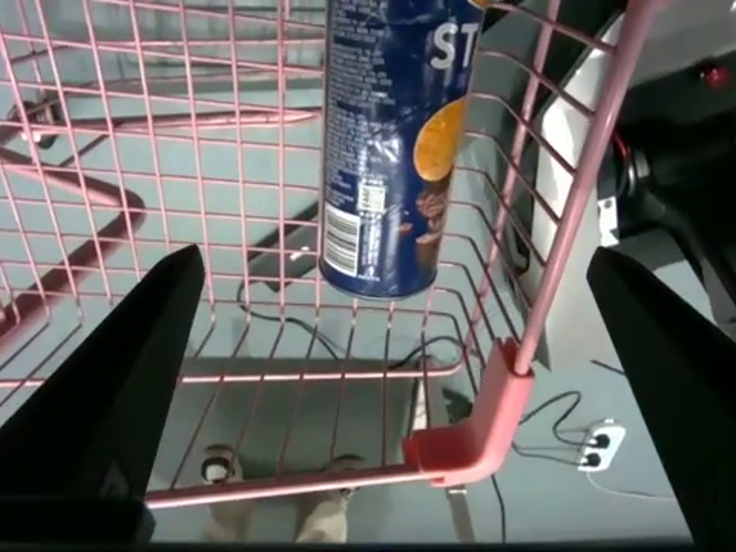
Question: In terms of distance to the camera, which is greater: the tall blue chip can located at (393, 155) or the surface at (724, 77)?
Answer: The surface at (724, 77).

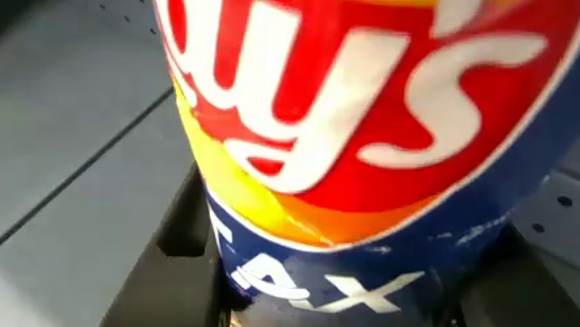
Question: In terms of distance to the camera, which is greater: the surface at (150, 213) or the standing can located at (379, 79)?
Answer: The surface at (150, 213).

